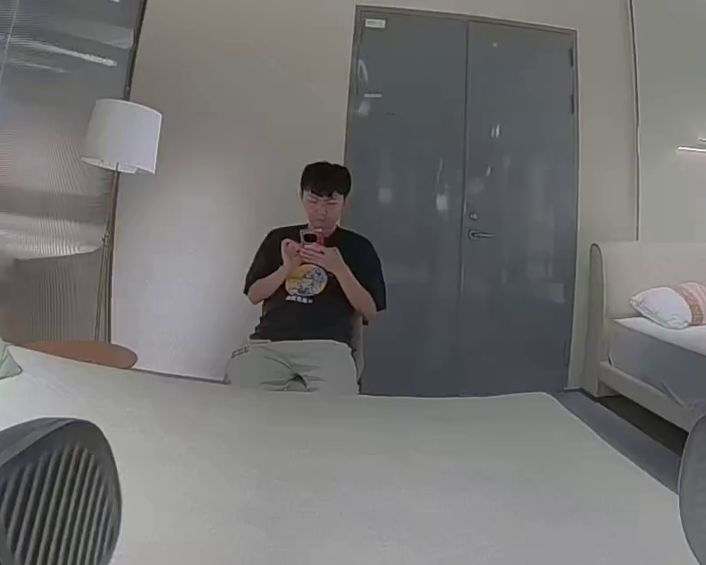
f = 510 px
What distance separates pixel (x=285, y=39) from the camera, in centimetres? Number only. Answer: 282.2
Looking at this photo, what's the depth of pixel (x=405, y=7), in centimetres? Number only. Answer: 279.9
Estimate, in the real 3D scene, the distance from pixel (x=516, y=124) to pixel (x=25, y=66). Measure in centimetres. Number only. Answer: 268.1
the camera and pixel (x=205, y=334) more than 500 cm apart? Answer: No.
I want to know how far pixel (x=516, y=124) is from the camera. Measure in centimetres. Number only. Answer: 287.1
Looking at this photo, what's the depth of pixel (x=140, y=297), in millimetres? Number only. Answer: 2922
